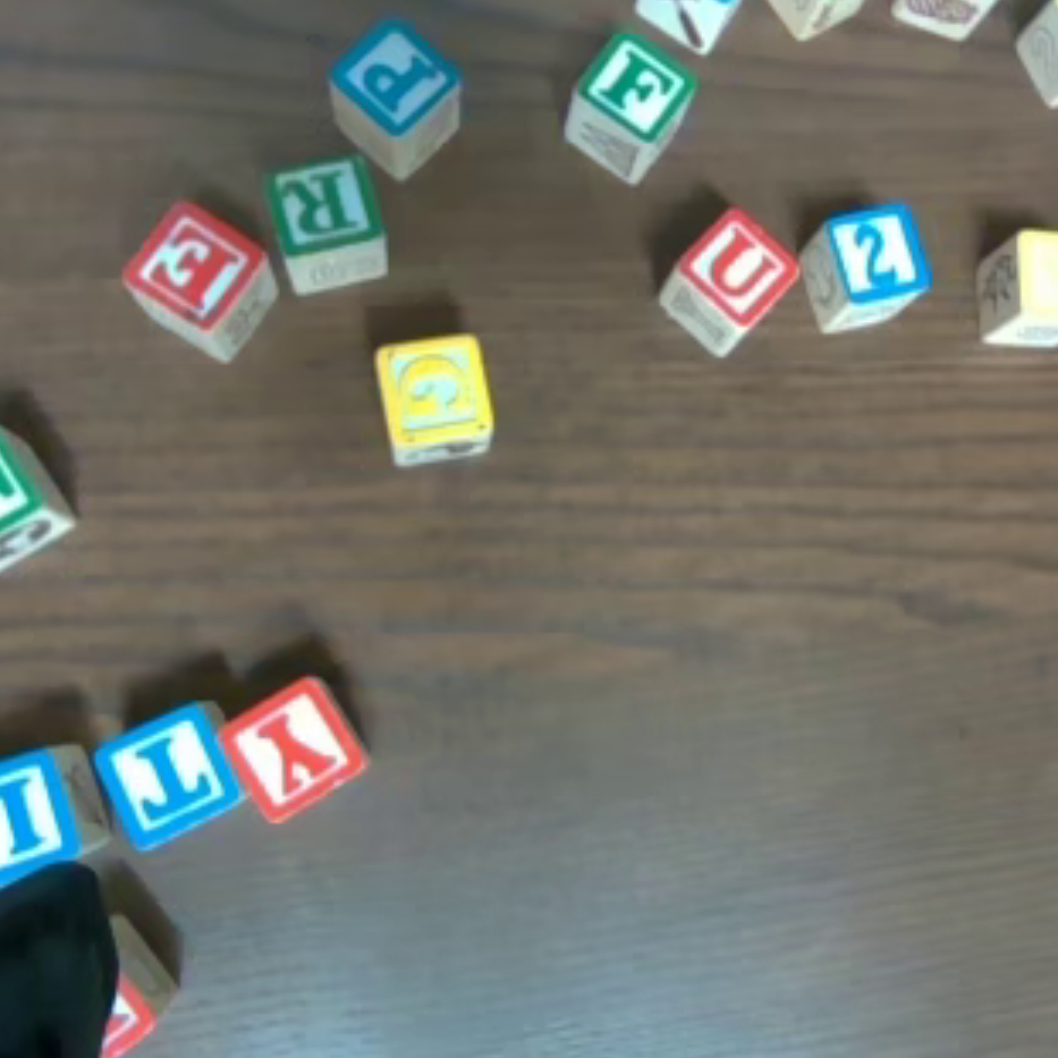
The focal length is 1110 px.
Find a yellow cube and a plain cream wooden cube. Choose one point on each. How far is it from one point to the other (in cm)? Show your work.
Yellow cube: at (433, 379), depth ~ 32.4 cm
Plain cream wooden cube: at (1035, 284), depth ~ 36.6 cm
Gap across the image ~ 19.6 cm
Depth gap = 36.6 - 32.4 = 4.2 cm
Straight-line distance = sqrt(gap across the image**2 + depth gap**2) = sqrt(19.6**2 + 4.2**2) = 20.0 cm
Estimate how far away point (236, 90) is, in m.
0.36
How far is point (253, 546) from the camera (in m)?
0.34
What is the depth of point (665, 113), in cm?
35.0
